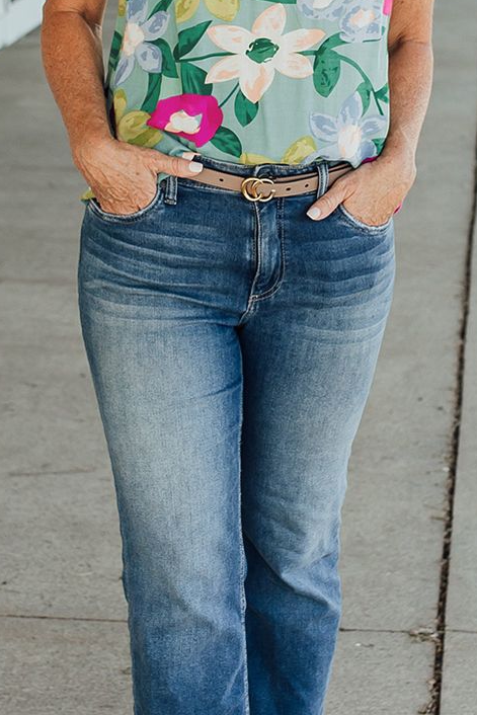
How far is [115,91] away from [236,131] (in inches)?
6.9

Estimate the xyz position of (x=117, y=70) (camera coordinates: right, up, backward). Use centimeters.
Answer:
(-14, 34, -231)

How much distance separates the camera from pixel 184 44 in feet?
7.31

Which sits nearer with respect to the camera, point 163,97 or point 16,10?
point 163,97

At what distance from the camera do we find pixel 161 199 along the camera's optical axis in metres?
2.25

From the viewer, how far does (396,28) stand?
2475mm

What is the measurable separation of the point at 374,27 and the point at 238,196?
10.4 inches

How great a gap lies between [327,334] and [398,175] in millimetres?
211

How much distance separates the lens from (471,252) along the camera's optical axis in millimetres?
5922

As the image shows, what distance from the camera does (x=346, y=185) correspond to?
2.28 m

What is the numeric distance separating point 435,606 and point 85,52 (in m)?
1.59

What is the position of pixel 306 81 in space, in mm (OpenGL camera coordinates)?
(79, 322, -2247)

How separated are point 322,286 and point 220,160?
197mm

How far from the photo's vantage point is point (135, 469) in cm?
231

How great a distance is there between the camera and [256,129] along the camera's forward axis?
2.24 m

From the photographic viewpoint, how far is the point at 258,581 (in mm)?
2506

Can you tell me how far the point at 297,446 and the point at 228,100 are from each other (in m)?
0.45

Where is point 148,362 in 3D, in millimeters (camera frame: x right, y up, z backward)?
(-106, -5, -2272)

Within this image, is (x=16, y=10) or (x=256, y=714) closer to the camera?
(x=256, y=714)

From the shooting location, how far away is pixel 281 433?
2390 millimetres
